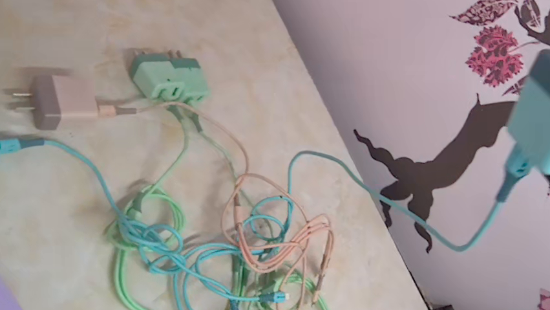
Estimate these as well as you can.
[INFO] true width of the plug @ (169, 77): 0.084 m
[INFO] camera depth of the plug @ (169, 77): 0.476 m
